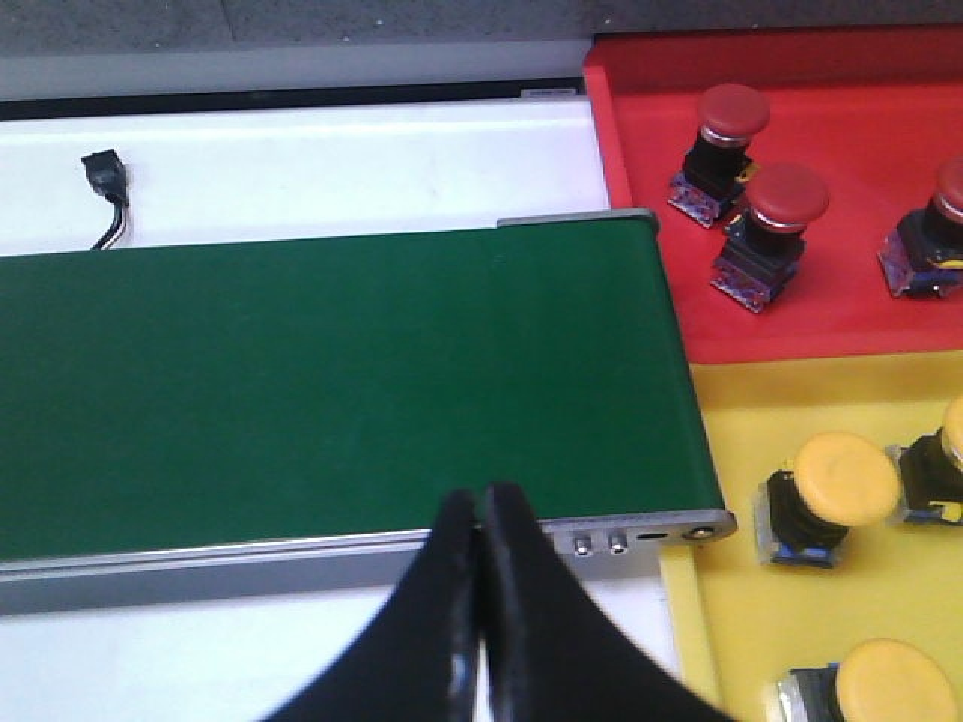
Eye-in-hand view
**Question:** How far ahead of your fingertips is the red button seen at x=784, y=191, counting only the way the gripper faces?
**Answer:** 26.1 centimeters forward.

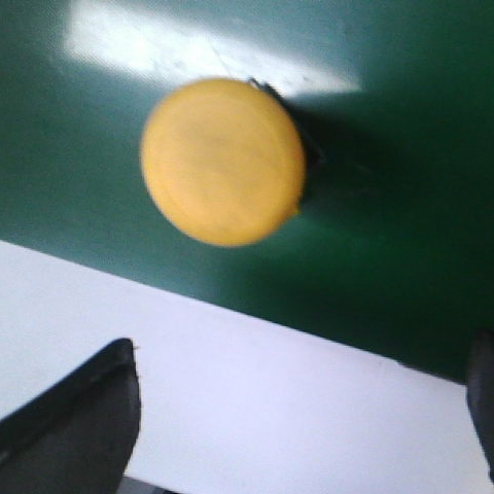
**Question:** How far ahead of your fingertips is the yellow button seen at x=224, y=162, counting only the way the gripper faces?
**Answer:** 1.5 centimeters forward.

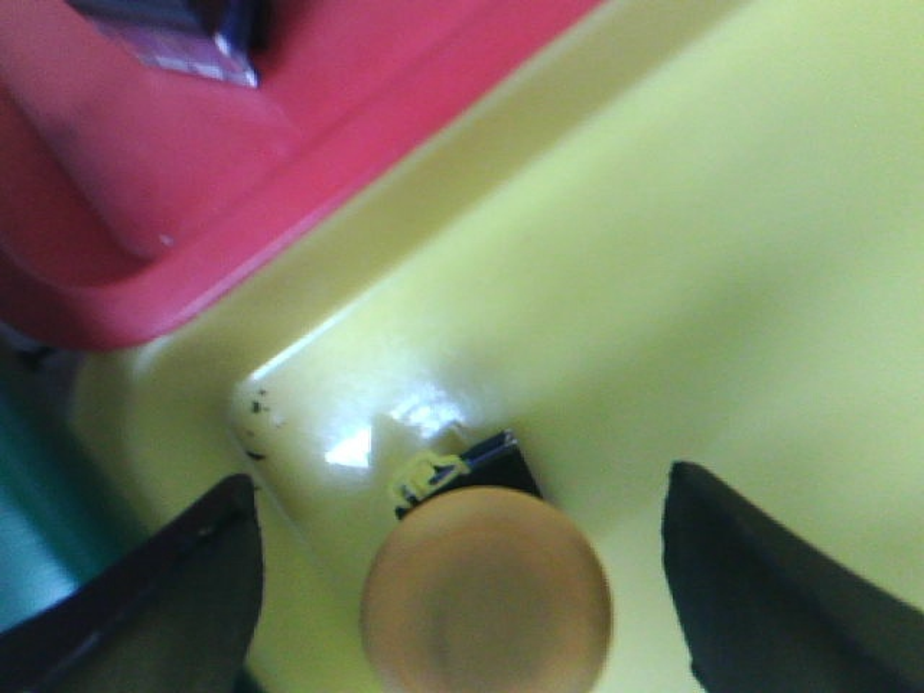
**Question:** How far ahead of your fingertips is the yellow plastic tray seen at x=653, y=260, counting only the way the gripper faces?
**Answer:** 7.8 centimeters forward.

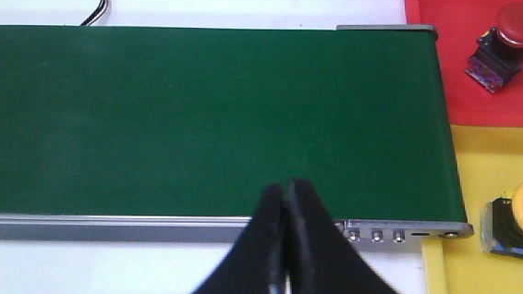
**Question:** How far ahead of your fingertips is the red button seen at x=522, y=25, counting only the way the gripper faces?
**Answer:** 24.7 centimeters forward.

